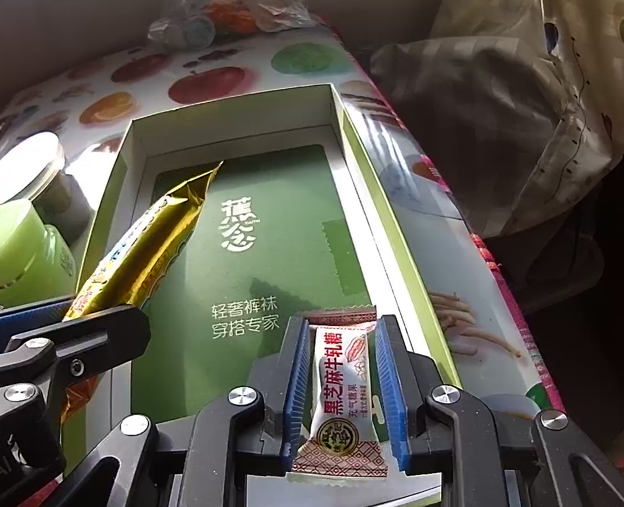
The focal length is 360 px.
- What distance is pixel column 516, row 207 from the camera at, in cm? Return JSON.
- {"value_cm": 42.8}
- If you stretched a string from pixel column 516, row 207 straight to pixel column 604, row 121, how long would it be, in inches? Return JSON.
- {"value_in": 7.3}
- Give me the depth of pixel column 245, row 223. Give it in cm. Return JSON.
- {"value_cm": 20.1}
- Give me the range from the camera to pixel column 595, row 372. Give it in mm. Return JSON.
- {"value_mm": 548}
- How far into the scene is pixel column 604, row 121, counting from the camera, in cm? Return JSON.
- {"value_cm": 34.2}
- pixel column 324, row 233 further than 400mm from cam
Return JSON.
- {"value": false}
